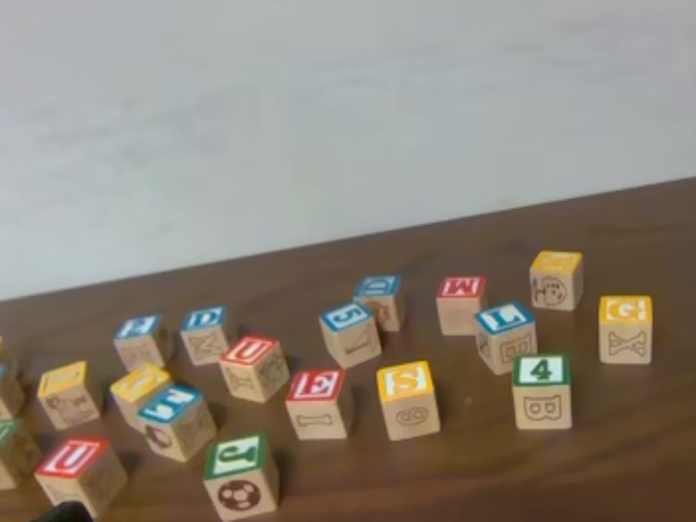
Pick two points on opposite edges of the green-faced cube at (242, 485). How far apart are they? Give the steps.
Real size: about 4.0 cm
Opposite edges: (232, 441), (249, 516)
Apparent size = sqrt((249 - 232)^2 + (516 - 441)^2) = 77 px
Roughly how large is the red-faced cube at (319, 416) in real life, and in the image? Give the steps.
Real size: about 3.9 cm
Opposite edges: (317, 373), (321, 440)
Apparent size = sqrt((321 - 317)^2 + (440 - 373)^2) = 67 px
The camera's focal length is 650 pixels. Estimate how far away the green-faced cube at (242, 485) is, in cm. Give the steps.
Depth = focal length * real size / apparent size = 650 * 4.0 / 77 = 33.8 cm
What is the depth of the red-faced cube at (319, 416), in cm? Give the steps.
Depth = focal length * real size / apparent size = 650 * 3.9 / 67 = 37.8 cm
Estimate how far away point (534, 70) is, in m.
0.553
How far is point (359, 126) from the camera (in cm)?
57.0
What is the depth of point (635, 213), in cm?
56.5
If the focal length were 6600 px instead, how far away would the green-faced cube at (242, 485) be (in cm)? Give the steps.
Depth = focal length * real size / apparent size = 6600 * 4.0 / 77 = 342.9 cm
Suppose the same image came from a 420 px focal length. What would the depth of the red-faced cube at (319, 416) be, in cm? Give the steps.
Depth = focal length * real size / apparent size = 420 * 3.9 / 67 = 24.4 cm
